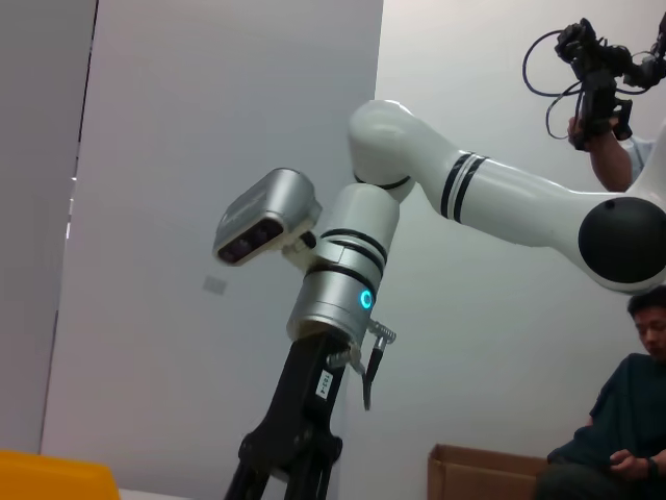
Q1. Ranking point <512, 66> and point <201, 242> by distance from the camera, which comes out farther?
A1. Point <512, 66>, I'd say.

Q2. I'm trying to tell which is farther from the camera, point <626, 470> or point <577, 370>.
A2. I'd go with point <577, 370>.

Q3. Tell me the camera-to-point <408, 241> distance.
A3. Looks like 2.78 metres.

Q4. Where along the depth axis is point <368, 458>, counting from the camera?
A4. The depth is 2.72 metres.

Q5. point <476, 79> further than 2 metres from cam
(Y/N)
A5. Y.

